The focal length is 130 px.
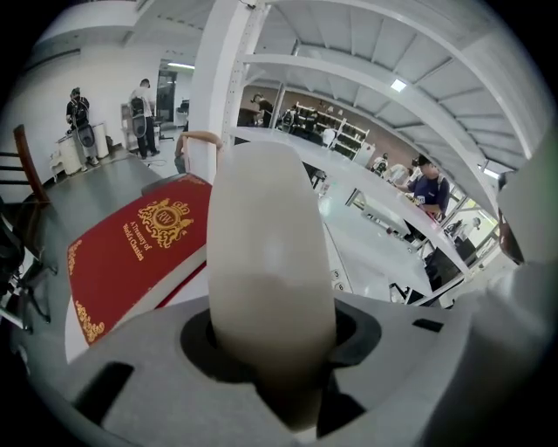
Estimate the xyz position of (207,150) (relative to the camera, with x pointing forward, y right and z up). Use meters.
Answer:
(0.697, -0.445, 0.454)

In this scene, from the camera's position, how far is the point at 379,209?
111.6 centimetres

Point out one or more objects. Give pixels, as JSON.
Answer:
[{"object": "handset", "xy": [271, 254]}]

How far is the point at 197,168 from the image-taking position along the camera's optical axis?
807 mm

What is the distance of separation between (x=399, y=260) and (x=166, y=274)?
132.3 centimetres

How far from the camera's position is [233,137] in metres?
0.740

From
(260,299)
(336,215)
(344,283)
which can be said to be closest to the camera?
(260,299)

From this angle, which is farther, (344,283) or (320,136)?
(320,136)

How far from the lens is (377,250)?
845 millimetres

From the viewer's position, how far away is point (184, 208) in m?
0.182

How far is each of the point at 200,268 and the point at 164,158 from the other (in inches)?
137.22

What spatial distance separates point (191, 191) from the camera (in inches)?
8.22

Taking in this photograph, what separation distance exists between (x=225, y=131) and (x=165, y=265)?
872 mm

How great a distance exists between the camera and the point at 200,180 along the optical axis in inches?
9.16

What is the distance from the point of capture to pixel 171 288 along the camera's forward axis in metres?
0.137

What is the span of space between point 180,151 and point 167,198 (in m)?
1.608

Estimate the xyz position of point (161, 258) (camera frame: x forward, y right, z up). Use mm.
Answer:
(124, -142, -42)

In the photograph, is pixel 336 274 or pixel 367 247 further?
pixel 367 247
